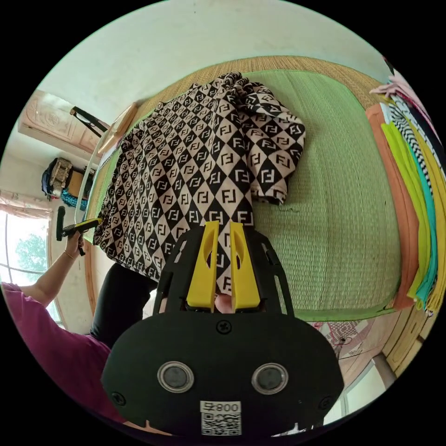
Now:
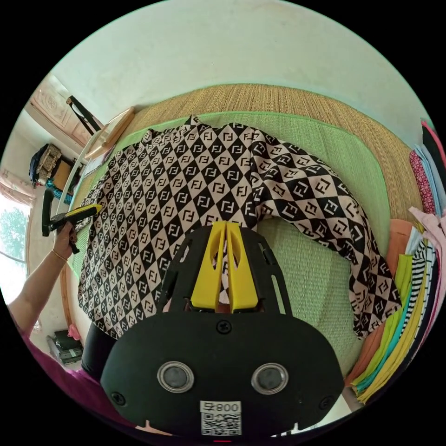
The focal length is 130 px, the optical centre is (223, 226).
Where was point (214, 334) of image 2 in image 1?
on the gripper
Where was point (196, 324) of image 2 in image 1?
on the gripper
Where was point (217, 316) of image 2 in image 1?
on the gripper
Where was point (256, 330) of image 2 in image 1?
on the gripper
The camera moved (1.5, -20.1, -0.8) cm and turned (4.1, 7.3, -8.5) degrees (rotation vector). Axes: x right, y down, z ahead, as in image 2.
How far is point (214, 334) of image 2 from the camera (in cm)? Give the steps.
Match in image 1: it moves with the camera, so can't triangulate
Depth ≈ 4.2 cm
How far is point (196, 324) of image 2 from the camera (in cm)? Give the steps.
Match in image 1: it moves with the camera, so can't triangulate
Depth ≈ 4.5 cm
